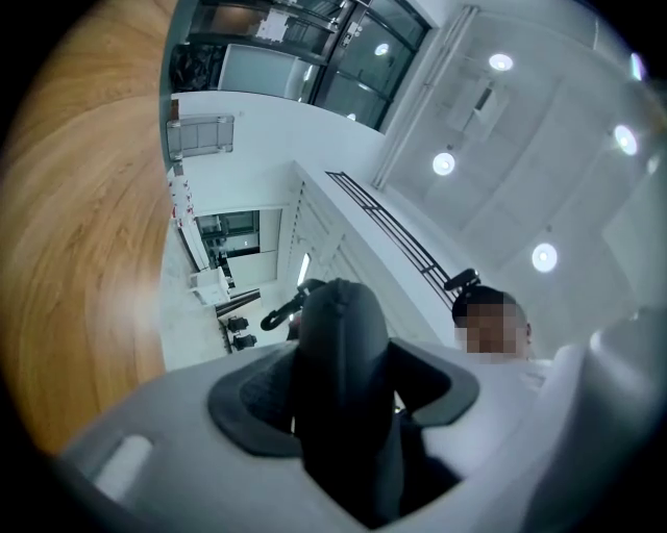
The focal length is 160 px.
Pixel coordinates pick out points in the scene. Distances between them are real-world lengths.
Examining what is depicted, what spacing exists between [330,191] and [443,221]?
291.0 cm

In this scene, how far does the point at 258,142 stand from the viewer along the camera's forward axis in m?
2.082

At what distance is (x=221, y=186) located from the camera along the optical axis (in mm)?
2269

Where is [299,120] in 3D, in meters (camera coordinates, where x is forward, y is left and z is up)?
(2.123, 0.710, 2.508)

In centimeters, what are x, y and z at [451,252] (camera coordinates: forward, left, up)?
(303.4, -243.8, 25.5)

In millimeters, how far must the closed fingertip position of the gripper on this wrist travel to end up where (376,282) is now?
1813

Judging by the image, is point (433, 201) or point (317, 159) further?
point (433, 201)

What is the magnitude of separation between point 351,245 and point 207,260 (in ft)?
11.557

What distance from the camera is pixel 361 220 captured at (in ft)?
6.672

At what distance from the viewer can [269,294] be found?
5.378 metres

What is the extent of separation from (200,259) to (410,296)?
430.6 cm

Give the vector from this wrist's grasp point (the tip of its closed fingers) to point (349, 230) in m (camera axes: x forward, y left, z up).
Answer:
(1.844, -0.108, 0.477)

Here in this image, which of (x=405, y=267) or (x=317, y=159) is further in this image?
(x=317, y=159)

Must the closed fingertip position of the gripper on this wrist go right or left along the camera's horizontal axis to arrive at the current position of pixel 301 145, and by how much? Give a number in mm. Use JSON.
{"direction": "left", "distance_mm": 735}

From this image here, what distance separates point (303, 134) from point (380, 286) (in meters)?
2.932

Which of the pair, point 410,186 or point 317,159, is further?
point 410,186

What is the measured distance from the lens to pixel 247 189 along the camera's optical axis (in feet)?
8.579

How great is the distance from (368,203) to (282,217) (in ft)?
6.726

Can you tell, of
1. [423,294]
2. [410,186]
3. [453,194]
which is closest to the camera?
[423,294]

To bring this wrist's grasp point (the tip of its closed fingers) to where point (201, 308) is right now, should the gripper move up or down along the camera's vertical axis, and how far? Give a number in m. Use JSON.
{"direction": "down", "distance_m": 0.982}

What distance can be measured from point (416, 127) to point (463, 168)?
1.455 metres

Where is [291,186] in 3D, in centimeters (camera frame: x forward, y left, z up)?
(306.7, 104.5, 164.6)

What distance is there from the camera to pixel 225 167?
2.068 meters

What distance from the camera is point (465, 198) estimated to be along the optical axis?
2.891 metres

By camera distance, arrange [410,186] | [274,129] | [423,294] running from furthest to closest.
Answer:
[410,186] → [274,129] → [423,294]

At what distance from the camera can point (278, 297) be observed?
222.46 inches

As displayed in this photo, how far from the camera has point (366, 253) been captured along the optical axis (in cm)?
179.7
